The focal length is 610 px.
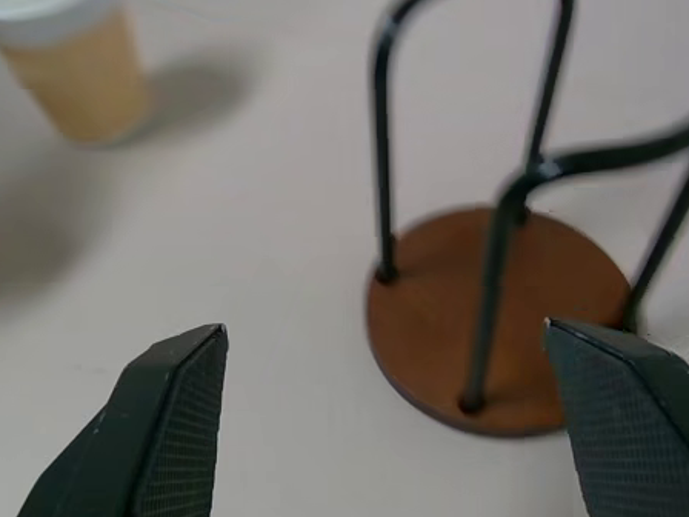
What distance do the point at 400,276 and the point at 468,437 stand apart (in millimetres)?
71

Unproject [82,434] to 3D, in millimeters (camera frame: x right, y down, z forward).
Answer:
(-30, 20, 68)

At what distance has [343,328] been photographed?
0.244 meters

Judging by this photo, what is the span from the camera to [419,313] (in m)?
0.240

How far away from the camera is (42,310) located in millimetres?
260

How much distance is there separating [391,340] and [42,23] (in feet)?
0.700

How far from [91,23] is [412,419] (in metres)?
0.230

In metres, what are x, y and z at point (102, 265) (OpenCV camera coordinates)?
(-0.111, 0.003, 0.273)

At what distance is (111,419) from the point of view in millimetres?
69

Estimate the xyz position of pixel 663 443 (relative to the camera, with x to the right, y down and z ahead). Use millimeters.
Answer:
(37, 22, 71)

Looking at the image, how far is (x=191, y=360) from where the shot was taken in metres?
0.081

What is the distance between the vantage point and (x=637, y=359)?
0.080 metres

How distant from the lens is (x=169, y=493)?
0.069 m

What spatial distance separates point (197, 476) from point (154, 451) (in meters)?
0.017

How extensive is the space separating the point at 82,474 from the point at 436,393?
169 mm

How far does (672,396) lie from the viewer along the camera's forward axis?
0.073 metres

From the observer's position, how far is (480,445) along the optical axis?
0.685ft
